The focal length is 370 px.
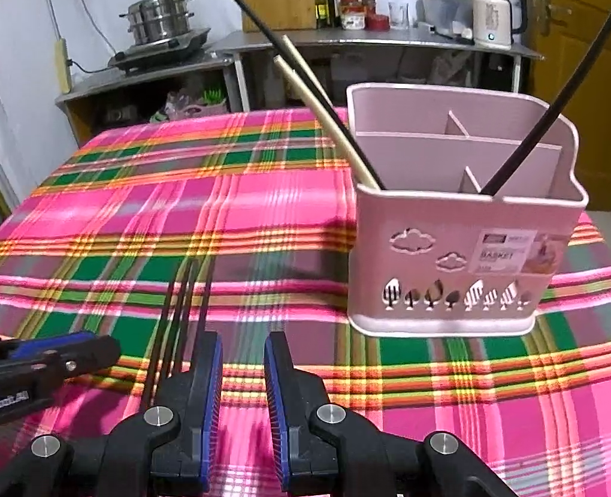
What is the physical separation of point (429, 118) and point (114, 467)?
0.865ft

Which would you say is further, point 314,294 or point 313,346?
point 314,294

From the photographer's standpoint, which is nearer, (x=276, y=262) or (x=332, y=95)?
(x=276, y=262)

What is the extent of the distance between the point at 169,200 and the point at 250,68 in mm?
1074

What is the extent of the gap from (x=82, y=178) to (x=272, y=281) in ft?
1.243

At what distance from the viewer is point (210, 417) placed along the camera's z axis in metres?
0.079

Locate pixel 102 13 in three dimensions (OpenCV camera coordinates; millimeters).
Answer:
(-912, -1149, 1304)

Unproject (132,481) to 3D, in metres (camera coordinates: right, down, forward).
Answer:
(-0.030, 0.044, 0.054)

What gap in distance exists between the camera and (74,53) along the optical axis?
3.867 feet

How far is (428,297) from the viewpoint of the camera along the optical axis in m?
0.228

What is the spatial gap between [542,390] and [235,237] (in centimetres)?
28.7

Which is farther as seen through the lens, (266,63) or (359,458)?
(266,63)

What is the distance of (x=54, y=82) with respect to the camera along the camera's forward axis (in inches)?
43.08

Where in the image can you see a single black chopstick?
(548, 113)

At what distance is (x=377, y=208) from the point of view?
18.8cm

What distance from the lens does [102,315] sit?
270mm

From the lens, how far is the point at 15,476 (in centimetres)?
4.5

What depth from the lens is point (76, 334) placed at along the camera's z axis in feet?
0.573
